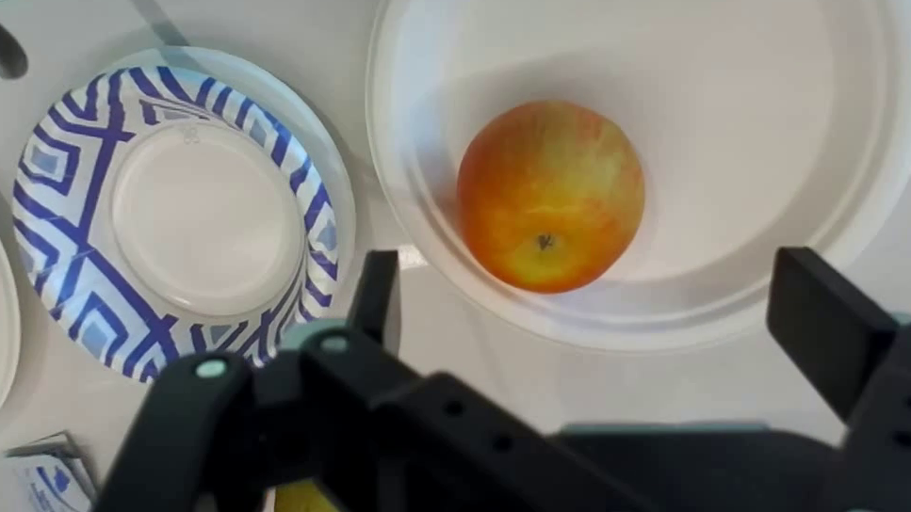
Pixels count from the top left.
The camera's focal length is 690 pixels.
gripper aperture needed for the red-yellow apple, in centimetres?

Approximately 7.3 centimeters

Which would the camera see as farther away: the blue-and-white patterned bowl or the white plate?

The blue-and-white patterned bowl

